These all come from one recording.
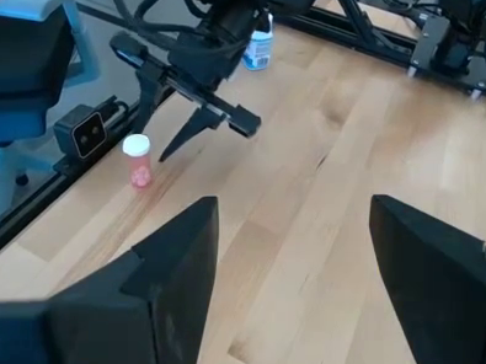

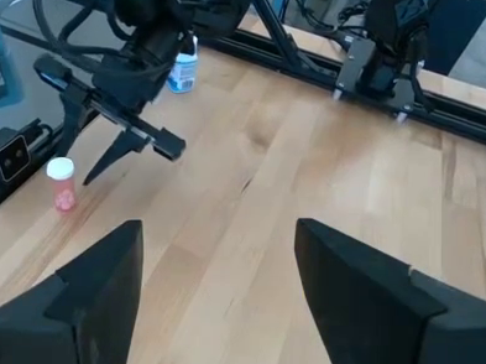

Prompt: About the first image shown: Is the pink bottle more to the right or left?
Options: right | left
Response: left

